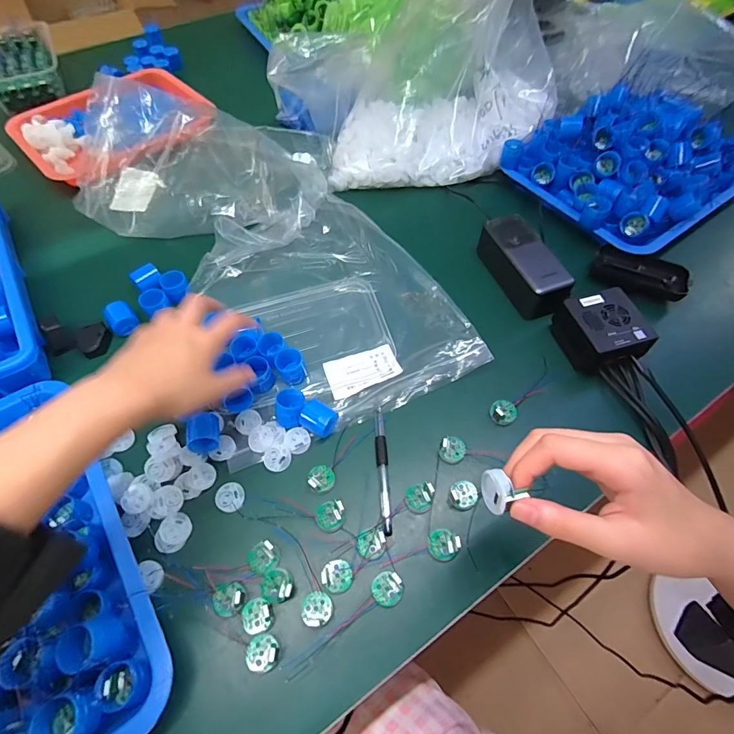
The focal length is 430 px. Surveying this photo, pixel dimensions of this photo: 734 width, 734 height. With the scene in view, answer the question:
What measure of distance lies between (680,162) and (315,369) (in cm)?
55.1

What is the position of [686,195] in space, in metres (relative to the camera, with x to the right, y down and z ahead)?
(0.403, -0.217, 0.532)

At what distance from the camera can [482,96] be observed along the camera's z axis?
24.05 inches

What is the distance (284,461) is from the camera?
1.382ft

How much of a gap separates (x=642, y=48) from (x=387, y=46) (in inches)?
14.88

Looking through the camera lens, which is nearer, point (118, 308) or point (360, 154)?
point (118, 308)

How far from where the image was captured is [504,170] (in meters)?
0.628

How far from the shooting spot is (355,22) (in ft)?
2.442

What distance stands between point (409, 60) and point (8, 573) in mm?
796

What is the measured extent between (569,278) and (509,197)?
19.8cm

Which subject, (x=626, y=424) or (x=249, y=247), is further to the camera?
(x=249, y=247)

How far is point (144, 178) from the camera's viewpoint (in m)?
0.644

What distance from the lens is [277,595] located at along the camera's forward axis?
0.358 m

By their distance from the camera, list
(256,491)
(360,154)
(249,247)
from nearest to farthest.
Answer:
(256,491) < (249,247) < (360,154)

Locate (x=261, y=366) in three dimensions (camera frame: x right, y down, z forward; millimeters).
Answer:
(-112, -1, 457)

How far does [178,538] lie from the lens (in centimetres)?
38.2

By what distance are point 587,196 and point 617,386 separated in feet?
0.887

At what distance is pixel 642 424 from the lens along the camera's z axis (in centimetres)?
43.6

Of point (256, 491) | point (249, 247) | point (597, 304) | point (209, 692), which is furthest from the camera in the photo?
point (249, 247)

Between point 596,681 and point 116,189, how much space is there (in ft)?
4.319

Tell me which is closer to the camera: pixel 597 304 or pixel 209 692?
pixel 209 692

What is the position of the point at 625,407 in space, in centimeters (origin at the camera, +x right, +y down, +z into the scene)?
(27.4, 4.3, 44.9)

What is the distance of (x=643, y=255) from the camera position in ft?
1.774
